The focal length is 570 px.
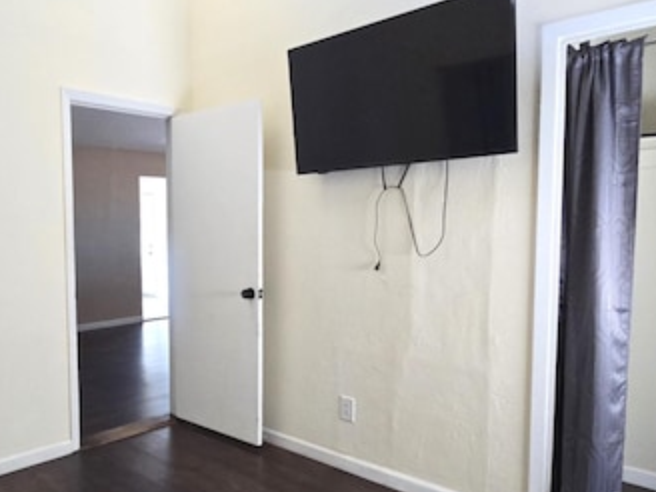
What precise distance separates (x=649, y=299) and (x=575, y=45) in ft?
4.31

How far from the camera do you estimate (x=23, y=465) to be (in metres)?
2.82

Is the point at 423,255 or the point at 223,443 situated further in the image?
the point at 223,443

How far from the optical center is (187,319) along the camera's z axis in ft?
11.5

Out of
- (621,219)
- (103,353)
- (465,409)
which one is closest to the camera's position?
(621,219)

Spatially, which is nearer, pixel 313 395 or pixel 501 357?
pixel 501 357

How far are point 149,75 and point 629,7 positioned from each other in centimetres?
246

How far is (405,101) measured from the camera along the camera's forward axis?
2.53 meters

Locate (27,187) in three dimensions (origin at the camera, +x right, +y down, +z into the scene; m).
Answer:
(-1.57, -0.31, 2.83)

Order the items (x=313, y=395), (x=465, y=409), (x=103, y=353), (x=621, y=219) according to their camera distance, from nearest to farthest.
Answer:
(x=621, y=219) → (x=465, y=409) → (x=313, y=395) → (x=103, y=353)

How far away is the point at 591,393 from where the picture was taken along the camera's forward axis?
2211mm

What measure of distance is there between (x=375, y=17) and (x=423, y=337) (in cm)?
155

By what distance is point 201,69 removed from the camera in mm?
3560

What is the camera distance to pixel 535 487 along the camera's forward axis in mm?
2378

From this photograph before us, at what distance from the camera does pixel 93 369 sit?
4750 millimetres

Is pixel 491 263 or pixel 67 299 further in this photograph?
pixel 67 299

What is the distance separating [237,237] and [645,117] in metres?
2.09

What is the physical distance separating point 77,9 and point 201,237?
1.42 metres

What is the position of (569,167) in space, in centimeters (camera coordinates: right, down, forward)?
(90, -30, 228)

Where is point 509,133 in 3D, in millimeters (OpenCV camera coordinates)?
(672, -425, 2262)

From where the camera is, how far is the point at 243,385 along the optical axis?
323 centimetres

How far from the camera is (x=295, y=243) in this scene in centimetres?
319

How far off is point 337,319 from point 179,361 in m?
1.20
